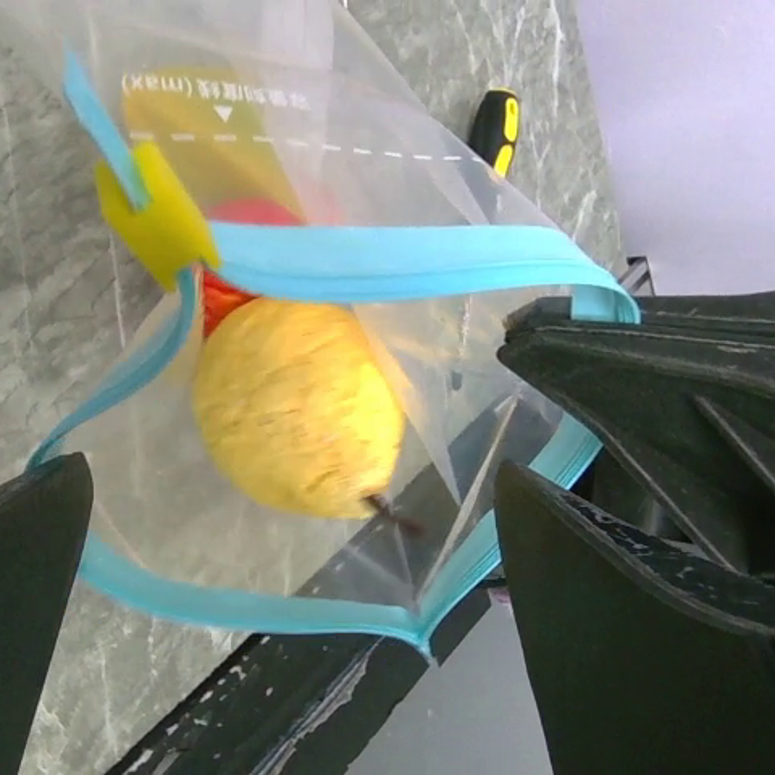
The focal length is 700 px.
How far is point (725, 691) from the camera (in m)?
0.065
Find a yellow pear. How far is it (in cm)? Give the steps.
Position in the image: (299, 415)
Opposite edges: (192, 394), (404, 420)
Size in the image = sqrt((404 - 192)^2 + (420 - 394)^2) = 214 px
Physical size ≈ 6.8 cm
Depth = focal length * physical size / size in the image = 700 * 6.8 / 214 = 22.2 cm
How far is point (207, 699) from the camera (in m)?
0.355
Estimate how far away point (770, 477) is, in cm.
13.5
